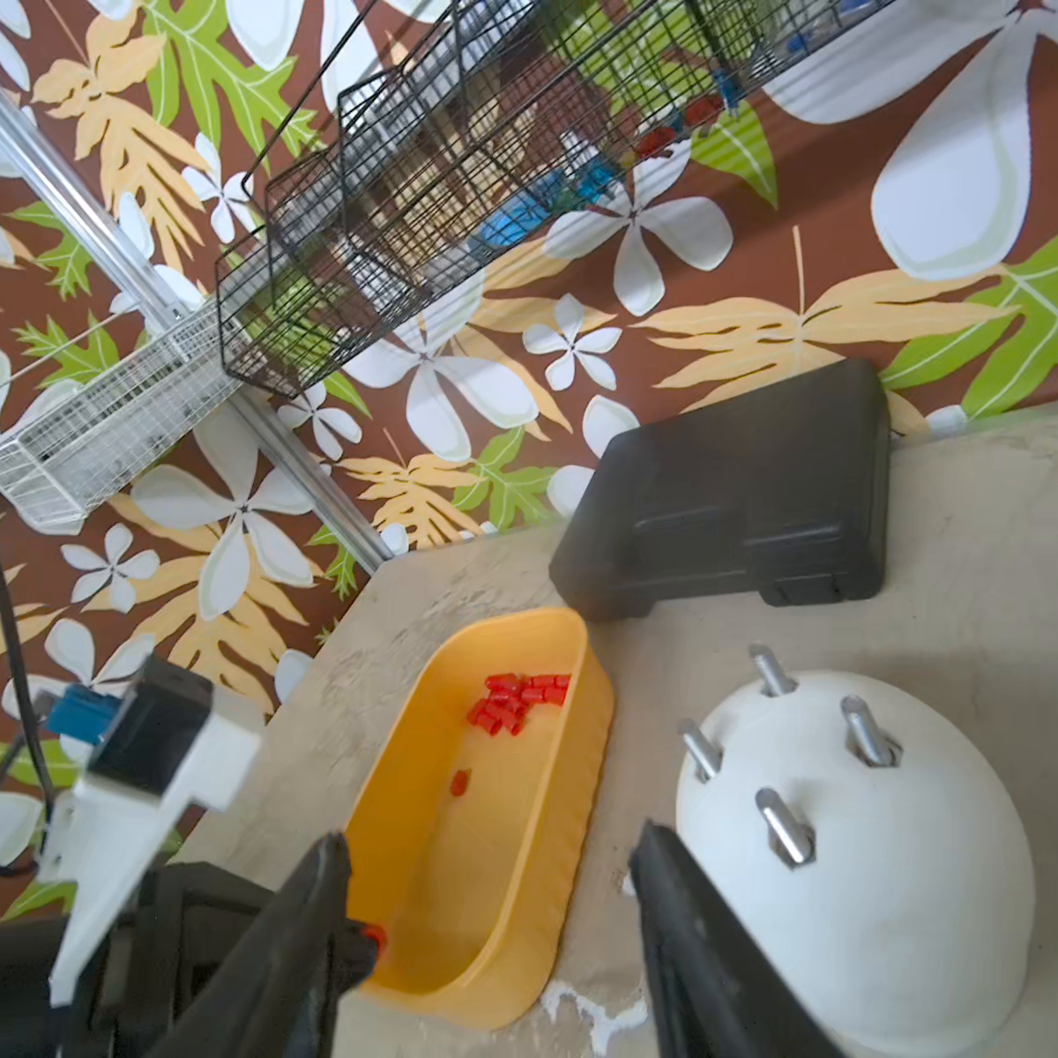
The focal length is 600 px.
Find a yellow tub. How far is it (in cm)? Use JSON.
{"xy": [460, 865], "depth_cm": 41.1}
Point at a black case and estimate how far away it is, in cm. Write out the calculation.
Pixel: (736, 497)
Opposite edges: (581, 501), (886, 477)
Size in pixels = √((886 − 581)² + (501 − 477)²) = 306 px
True size ≈ 22.8 cm
Depth = focal length × true size / size in pixels = 600 × 22.8 / 306 = 44.7 cm
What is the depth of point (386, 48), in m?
0.46
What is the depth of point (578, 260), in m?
0.51
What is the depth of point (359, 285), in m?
0.57
